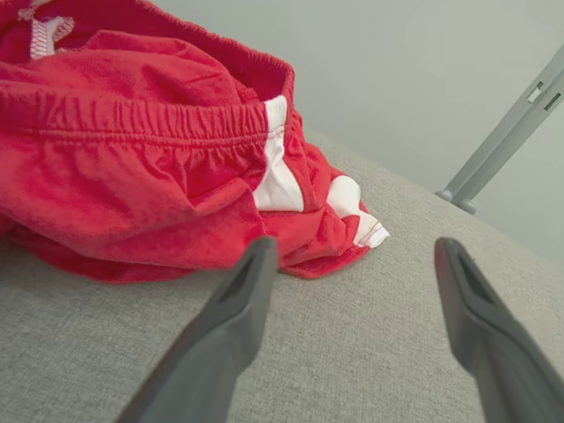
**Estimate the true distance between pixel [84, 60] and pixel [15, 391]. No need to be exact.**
128 mm.

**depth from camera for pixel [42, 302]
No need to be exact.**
178 mm.

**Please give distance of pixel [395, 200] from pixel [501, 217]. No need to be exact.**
479 mm.

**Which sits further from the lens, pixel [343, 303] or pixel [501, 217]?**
Pixel [501, 217].

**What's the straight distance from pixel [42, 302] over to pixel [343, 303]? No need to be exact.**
148 mm.

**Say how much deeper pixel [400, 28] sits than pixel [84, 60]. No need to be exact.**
405 mm.

